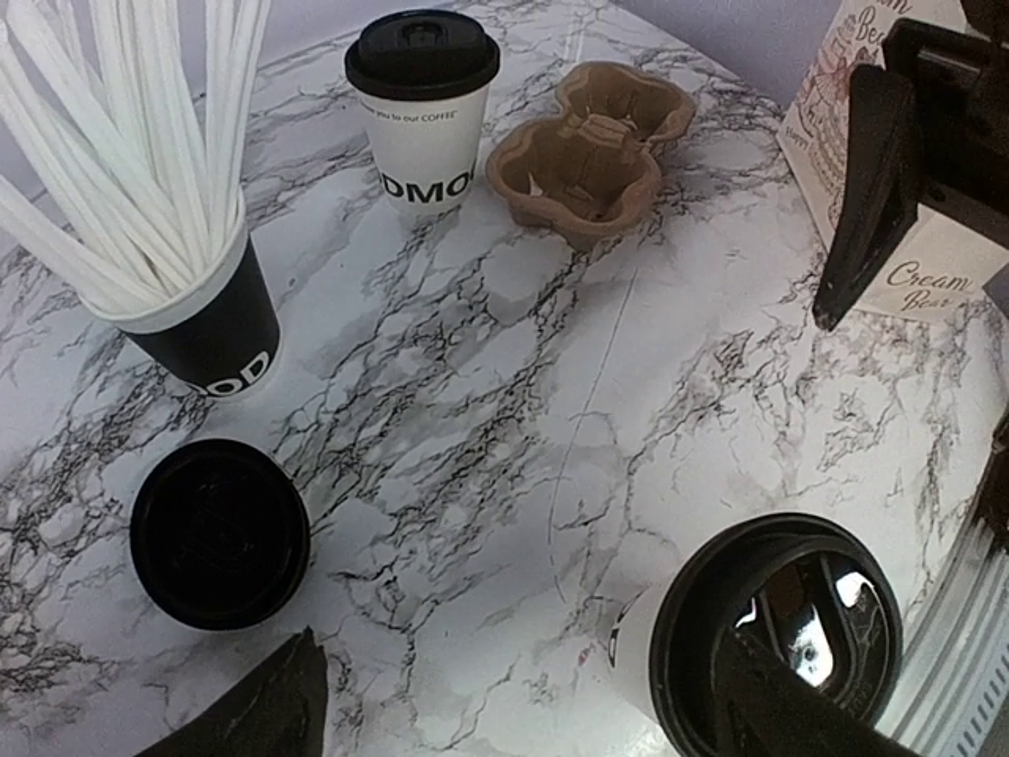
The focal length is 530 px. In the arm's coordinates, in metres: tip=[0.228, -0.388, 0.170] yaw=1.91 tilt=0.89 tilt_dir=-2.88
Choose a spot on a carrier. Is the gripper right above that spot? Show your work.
Carrier: at (591, 150)
Spot straight below the gripper: (489, 647)
Error right in the image ~ 0.066 m
Error up in the image ~ 0.307 m
Image right, in the arm's axes = (cos(yaw), sin(yaw)) = (cos(1.91), sin(1.91)) = (-0.333, 0.943)
Image up, in the arm's axes = (-sin(yaw), cos(yaw)) = (-0.943, -0.333)
Move = error right * image right + error up * image up = 0.066 * (-0.333, 0.943) + 0.307 * (-0.943, -0.333) = (-0.311, -0.040) m
Goal = tip + move = (0.228, -0.388) + (-0.311, -0.040) = (-0.083, -0.428) m
Distance to move = sqrt((-0.311)**2 + (-0.040)**2) = 0.314 m
Lined up (within 0.02 m)? 0.314 >= 0.02, so no
